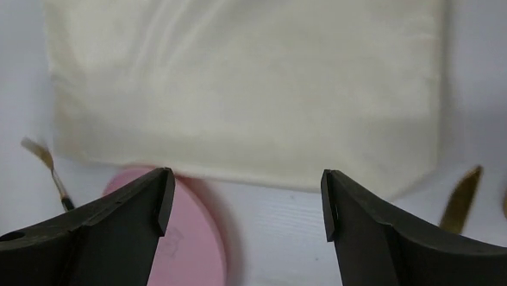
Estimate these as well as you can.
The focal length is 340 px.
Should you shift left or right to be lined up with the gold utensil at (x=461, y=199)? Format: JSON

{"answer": "right"}

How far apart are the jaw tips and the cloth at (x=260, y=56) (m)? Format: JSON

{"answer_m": 0.179}

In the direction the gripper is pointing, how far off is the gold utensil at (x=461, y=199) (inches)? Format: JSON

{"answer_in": 1.7}

